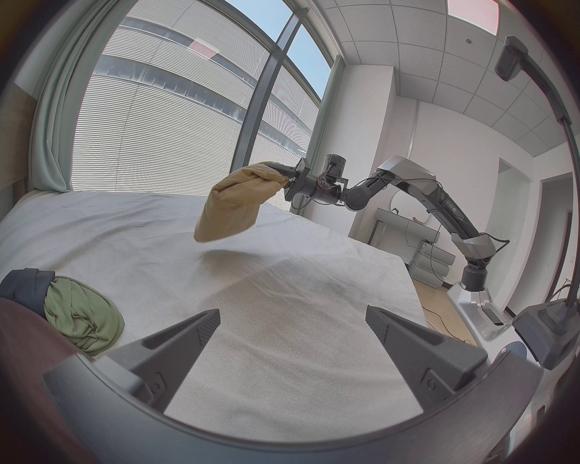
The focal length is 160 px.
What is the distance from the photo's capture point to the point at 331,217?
2121 mm

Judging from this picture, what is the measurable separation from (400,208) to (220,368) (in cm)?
287.5

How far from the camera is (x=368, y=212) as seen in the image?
2492mm

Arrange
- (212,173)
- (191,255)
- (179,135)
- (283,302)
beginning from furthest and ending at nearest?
(212,173), (179,135), (191,255), (283,302)

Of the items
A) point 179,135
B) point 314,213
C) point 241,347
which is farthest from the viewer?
point 314,213

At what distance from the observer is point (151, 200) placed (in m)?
0.634

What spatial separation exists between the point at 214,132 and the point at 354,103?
1942 mm

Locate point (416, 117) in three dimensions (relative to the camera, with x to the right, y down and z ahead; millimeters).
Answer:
(2173, -1965, 1833)

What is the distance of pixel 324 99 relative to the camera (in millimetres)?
1768

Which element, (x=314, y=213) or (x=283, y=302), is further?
(x=314, y=213)

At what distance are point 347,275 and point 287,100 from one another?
1.951 meters

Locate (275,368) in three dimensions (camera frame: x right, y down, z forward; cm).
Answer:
(-2.0, 18.7, 17.2)

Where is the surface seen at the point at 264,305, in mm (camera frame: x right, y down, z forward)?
(-50, 143, 285)

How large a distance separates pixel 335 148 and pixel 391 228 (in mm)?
1563

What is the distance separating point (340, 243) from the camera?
0.891 meters

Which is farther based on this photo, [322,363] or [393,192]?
[393,192]

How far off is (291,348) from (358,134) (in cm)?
236.7

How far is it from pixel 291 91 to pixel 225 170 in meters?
1.266

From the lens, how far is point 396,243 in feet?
7.594

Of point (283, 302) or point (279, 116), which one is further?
point (279, 116)

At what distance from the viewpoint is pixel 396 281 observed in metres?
0.575

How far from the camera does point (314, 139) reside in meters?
1.904

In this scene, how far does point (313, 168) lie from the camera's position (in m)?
2.053
